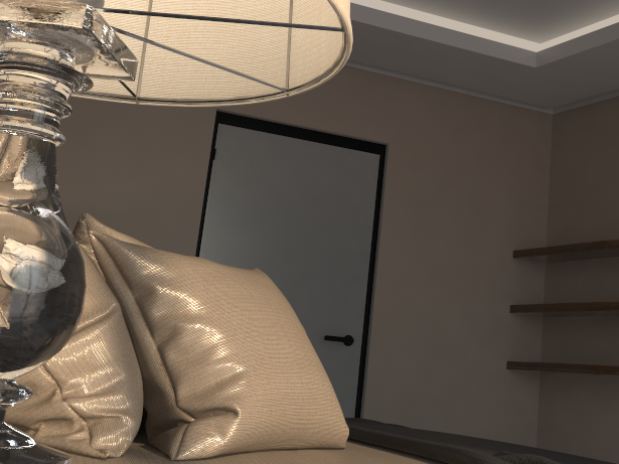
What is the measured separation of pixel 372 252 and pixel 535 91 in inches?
53.3

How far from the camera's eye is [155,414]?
1.61 m

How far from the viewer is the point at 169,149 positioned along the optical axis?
4.67 m

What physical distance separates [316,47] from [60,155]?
3910 mm

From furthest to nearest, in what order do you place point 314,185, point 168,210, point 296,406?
1. point 314,185
2. point 168,210
3. point 296,406

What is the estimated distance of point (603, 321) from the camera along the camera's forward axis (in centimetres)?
482

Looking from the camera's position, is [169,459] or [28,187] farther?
[169,459]

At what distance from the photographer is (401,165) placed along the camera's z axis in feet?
16.7

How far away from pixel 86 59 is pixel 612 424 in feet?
14.7

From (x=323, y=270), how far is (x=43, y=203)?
4277 mm

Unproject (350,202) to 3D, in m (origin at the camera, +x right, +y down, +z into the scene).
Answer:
(0.23, -0.16, 5.01)

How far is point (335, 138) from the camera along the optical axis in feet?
16.4

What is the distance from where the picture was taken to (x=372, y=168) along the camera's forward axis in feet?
16.7

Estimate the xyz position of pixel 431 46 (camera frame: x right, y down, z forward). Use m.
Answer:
(0.64, -0.98, 4.59)

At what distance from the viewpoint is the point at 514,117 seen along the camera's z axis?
5.36 meters

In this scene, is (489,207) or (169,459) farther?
(489,207)

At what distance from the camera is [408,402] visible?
492cm

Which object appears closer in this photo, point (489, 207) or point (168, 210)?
point (168, 210)

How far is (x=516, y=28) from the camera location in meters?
4.64

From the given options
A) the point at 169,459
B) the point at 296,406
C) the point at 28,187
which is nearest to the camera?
the point at 28,187

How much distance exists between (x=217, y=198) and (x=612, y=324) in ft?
7.37

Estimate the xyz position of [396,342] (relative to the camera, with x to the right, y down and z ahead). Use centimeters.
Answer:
(48, 61, 494)

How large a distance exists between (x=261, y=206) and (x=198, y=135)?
50 centimetres
